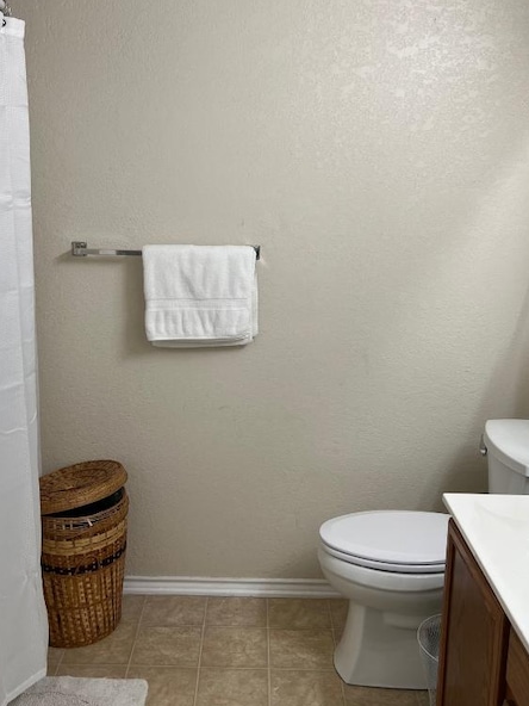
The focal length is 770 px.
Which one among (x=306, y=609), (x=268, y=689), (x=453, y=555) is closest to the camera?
(x=453, y=555)

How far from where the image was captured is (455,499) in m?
1.77

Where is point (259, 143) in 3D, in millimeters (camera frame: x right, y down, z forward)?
(-17, -664, 2427)

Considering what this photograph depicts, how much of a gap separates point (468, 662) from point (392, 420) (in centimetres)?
109

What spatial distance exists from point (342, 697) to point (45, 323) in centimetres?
148

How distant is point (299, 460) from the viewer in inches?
105

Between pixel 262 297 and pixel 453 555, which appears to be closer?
pixel 453 555

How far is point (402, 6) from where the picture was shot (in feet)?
7.68

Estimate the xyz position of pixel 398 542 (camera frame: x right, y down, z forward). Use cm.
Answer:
(38, 54, 222)

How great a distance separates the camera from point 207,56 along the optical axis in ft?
7.77

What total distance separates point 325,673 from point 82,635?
2.54 ft

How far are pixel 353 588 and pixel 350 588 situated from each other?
1 centimetres

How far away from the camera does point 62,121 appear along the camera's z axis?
2.41 m

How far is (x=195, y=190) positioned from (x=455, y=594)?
1433mm

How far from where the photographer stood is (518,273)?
8.27 feet

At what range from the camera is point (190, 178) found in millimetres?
2450

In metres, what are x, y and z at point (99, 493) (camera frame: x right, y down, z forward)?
(-0.51, 0.43, 2.39)

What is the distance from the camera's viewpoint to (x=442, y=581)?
213cm

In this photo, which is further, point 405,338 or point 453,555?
point 405,338

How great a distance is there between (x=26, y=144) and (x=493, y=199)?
1.44 metres

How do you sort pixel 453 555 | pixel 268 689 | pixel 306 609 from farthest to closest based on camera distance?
pixel 306 609, pixel 268 689, pixel 453 555

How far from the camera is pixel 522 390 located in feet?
8.56
